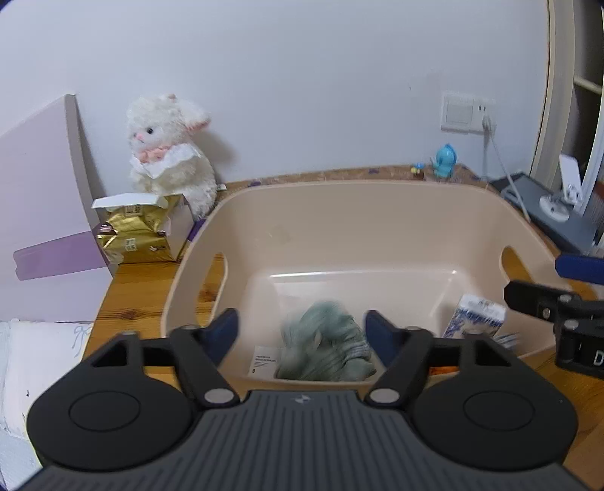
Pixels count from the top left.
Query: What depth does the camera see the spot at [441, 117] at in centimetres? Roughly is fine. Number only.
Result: 54
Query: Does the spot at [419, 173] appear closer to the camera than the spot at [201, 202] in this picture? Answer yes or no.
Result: no
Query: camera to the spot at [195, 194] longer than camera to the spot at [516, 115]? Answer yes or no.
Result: no
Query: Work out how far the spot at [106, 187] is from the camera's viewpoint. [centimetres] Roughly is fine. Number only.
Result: 53
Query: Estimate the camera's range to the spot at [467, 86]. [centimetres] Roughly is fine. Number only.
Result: 49
